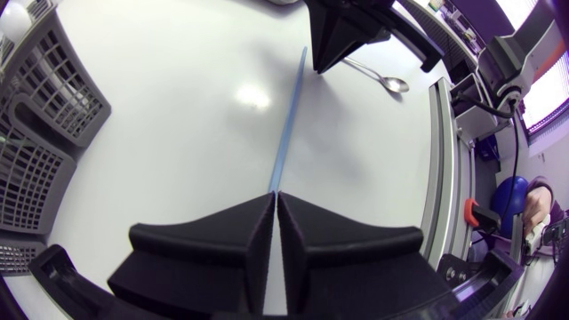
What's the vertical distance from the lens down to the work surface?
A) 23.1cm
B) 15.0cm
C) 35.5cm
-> B) 15.0cm
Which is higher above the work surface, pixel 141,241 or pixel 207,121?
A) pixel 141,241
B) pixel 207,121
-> A) pixel 141,241
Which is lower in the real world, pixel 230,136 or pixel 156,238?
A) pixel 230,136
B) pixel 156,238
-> A) pixel 230,136
